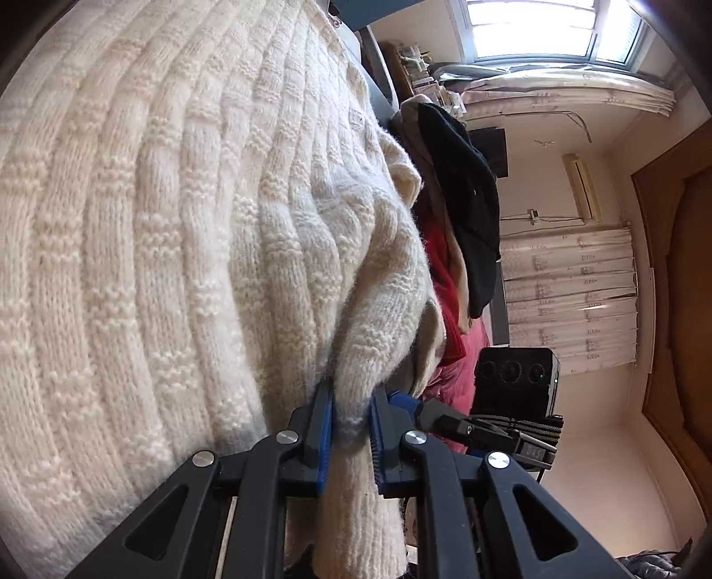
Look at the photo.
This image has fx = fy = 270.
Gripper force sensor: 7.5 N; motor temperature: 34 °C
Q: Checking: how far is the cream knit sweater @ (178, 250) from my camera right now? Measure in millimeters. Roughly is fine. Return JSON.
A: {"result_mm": 76}
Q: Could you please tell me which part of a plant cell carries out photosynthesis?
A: The chloroplast
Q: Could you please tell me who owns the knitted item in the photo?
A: I'm afraid the photo can't show who owns it.
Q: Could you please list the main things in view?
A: Cream knit garment, gripper jaws, dark and red fabrics, black device, curtains, window
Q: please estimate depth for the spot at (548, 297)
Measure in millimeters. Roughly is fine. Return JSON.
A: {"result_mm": 2478}
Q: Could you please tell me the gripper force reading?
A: The gripper force reading is 7.5 N.
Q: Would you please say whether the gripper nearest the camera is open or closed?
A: Mostly closed, pinching fabric
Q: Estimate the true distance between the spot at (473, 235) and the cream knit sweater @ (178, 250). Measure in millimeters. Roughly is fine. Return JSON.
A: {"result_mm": 484}
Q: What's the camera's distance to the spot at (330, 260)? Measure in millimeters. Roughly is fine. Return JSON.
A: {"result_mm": 121}
